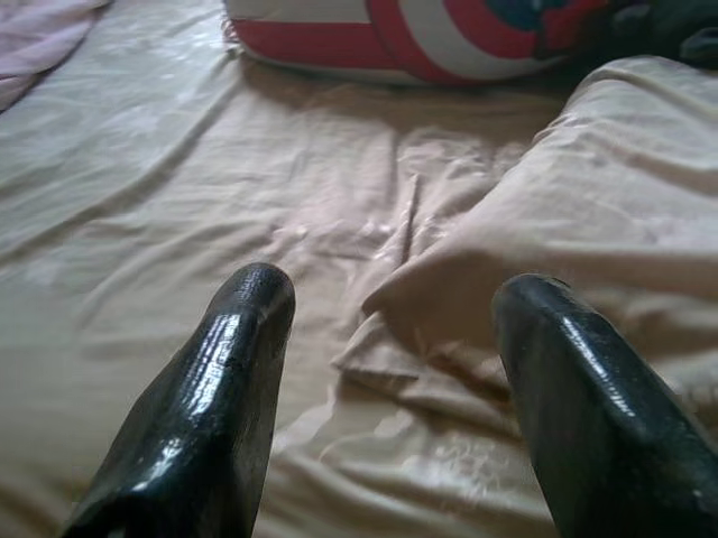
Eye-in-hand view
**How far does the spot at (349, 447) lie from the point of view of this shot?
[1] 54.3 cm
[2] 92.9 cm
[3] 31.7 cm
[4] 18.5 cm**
3

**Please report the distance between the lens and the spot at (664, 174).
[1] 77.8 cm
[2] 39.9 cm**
2

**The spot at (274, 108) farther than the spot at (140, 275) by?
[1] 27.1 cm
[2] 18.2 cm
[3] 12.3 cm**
1

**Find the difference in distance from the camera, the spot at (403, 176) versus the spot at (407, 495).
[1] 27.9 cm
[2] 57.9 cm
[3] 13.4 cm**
1

